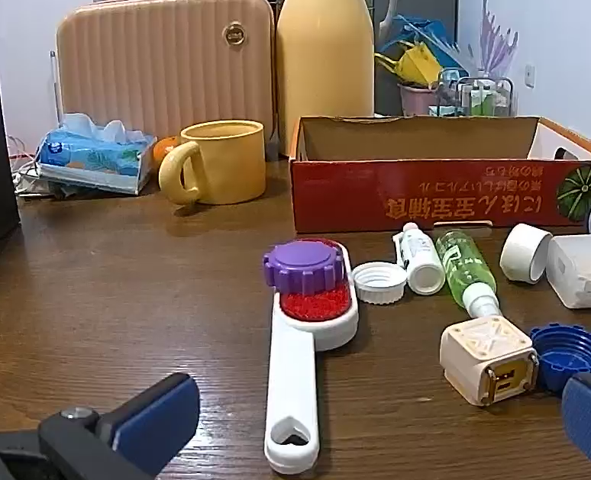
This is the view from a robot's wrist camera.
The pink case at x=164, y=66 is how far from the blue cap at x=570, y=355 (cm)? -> 62.7
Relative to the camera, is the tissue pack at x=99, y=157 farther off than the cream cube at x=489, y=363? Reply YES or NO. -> YES
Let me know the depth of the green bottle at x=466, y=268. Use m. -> 0.398
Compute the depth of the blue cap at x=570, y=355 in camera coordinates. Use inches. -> 12.2
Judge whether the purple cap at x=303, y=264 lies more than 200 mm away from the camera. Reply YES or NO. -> YES
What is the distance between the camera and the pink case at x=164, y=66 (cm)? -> 73.6
